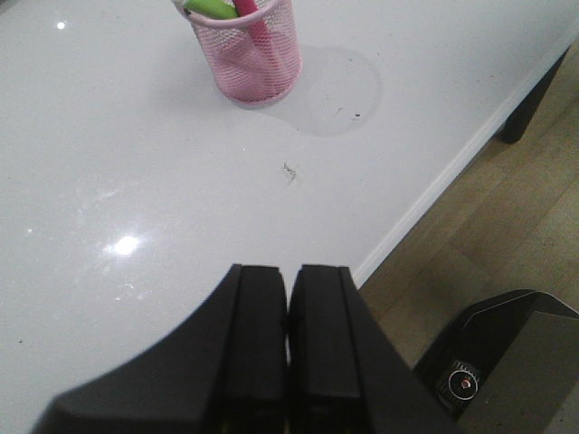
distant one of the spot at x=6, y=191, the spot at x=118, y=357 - The spot at x=6, y=191.
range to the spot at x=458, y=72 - 373 millimetres.
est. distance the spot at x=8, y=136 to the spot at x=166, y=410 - 433 millimetres.
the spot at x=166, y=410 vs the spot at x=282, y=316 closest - The spot at x=166, y=410.
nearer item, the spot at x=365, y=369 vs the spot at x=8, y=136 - The spot at x=365, y=369.
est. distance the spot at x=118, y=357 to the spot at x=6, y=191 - 185 millimetres.
